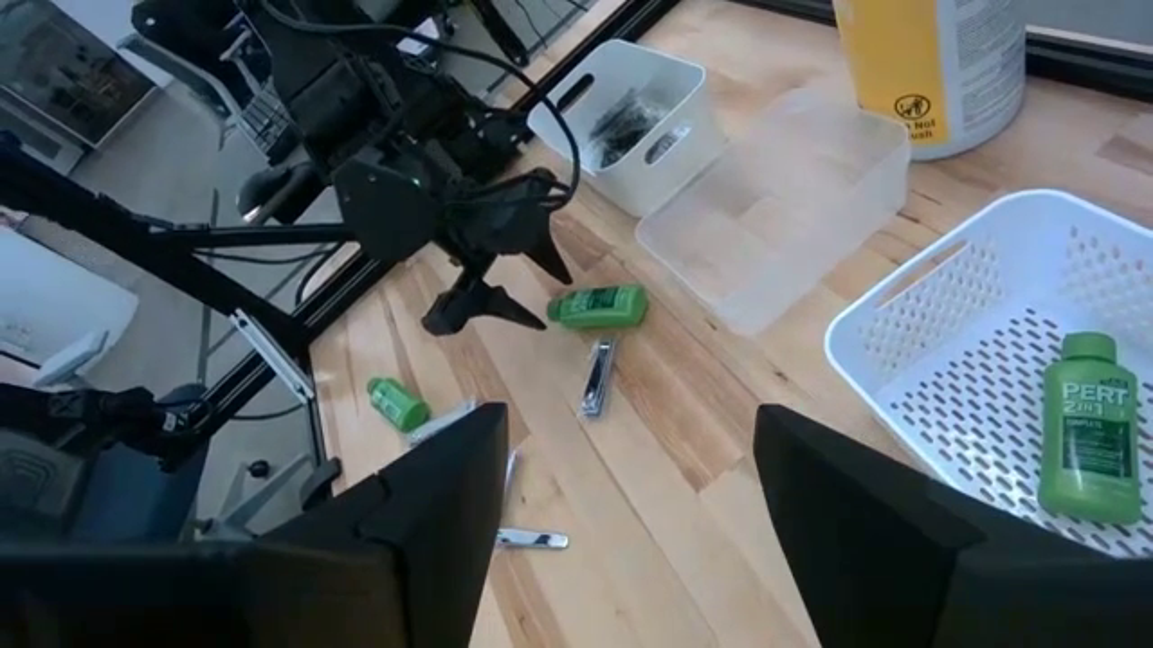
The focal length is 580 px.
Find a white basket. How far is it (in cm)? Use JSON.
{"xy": [943, 344], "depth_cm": 36.4}
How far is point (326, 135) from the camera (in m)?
0.43
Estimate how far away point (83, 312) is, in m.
3.88
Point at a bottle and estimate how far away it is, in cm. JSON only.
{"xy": [1090, 485], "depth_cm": 28.1}
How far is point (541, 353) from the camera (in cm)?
57.4
